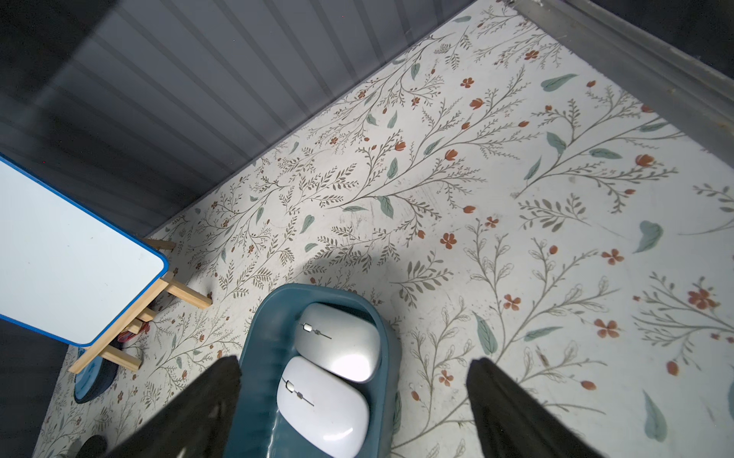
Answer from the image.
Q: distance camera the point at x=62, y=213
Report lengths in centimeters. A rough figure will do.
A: 31 cm
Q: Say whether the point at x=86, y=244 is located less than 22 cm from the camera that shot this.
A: nope
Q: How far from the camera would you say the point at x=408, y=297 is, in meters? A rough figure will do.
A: 0.28 m
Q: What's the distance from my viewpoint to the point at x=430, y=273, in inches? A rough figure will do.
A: 11 in
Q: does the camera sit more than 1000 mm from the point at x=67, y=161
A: nope
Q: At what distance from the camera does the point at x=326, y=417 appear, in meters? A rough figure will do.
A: 0.24 m
